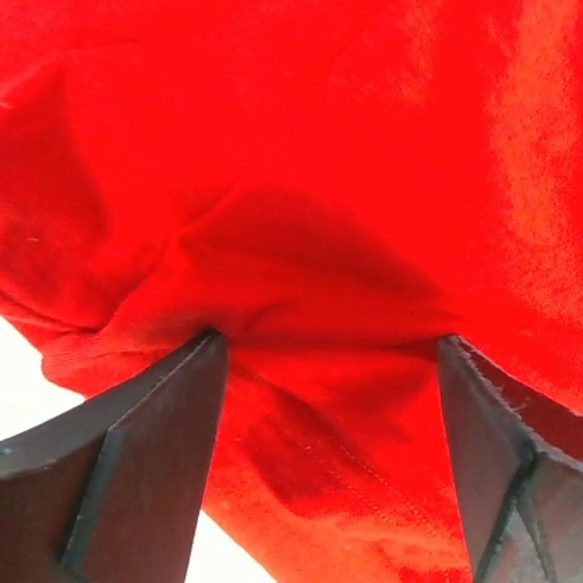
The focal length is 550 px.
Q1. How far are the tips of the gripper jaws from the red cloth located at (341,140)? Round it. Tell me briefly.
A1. Around 2 in to the red cloth located at (341,140).

